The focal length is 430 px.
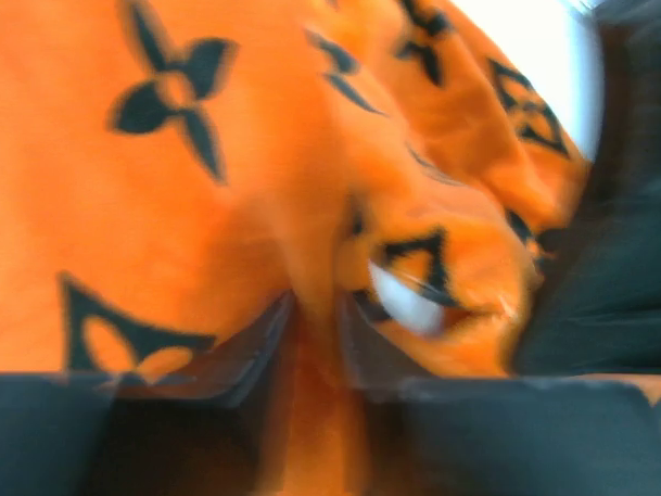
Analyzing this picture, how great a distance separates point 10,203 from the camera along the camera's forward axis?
120 mm

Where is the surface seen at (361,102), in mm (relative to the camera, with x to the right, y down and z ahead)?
(11, -51, 148)

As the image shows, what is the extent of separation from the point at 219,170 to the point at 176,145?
0.050 feet

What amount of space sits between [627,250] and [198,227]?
0.386 feet

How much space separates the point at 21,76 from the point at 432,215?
0.132 meters

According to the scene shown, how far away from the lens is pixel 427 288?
0.137m

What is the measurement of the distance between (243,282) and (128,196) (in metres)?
0.043

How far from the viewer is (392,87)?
19.9 cm

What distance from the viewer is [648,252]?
10.3 centimetres

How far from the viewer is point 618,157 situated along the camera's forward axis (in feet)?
0.312

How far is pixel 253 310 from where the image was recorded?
0.133 metres

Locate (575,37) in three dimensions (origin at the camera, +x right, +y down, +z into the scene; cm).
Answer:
(18.2, -15.6, 31.0)

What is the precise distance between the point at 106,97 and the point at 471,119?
161 millimetres

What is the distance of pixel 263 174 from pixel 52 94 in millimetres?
66

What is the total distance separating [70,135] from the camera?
126 millimetres

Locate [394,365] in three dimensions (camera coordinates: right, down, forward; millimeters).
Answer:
(12, 23, 82)

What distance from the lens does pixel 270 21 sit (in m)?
0.136

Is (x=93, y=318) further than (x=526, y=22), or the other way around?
(x=526, y=22)

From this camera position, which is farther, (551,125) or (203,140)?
(551,125)

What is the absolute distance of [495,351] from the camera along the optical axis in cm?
13.9
